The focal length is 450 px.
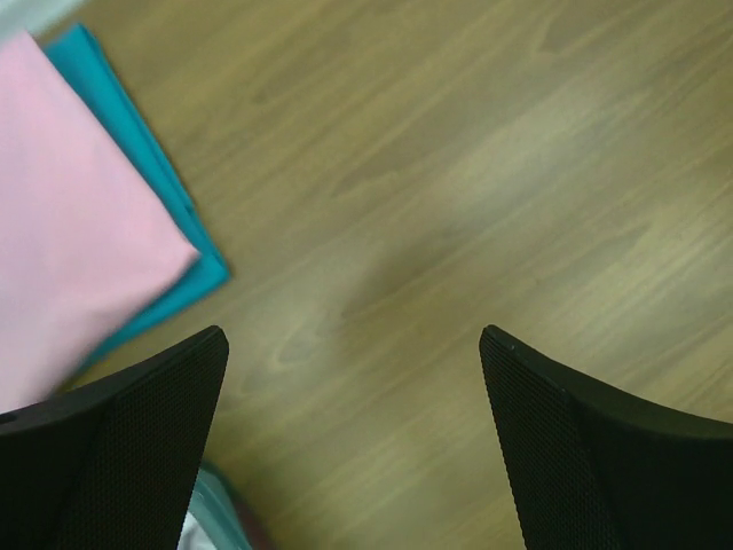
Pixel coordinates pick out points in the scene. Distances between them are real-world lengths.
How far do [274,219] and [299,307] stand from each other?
0.225 ft

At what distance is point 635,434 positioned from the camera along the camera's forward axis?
0.208 feet

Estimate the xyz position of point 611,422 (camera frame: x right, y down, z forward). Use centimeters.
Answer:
(3.9, 2.3, 7.2)

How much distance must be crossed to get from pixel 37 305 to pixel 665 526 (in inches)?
14.32

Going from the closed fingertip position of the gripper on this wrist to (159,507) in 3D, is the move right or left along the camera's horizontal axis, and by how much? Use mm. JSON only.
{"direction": "left", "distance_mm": 43}

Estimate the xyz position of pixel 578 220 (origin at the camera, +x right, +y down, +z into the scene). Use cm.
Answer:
(15.4, -4.5, 32.9)

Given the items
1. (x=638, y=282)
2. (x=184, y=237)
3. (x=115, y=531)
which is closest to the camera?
(x=115, y=531)

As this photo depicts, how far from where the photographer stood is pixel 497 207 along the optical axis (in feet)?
1.08

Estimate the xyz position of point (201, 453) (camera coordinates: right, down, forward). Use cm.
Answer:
(-4.8, 4.9, 12.8)

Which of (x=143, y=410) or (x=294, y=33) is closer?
(x=143, y=410)

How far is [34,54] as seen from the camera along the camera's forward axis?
30.1 centimetres

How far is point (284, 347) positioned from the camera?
334 millimetres

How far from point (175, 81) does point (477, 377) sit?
1.042 ft

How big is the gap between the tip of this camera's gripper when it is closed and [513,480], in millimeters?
65

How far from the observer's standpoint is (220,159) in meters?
0.34

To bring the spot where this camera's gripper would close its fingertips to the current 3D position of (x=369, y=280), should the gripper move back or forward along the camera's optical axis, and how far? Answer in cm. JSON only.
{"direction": "forward", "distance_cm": 18.3}

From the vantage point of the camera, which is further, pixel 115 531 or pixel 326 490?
pixel 326 490

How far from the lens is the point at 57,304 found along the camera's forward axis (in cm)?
30.5

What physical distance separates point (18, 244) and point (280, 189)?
0.18m

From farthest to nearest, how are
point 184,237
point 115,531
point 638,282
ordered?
point 638,282, point 184,237, point 115,531

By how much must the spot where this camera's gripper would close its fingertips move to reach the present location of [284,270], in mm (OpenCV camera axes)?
(-58, -24, 185)

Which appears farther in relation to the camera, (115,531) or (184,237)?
(184,237)

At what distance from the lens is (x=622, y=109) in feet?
1.08

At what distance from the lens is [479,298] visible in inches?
13.02

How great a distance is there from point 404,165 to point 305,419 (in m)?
0.20

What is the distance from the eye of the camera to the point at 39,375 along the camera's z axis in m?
0.31

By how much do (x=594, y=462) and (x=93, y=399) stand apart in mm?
92
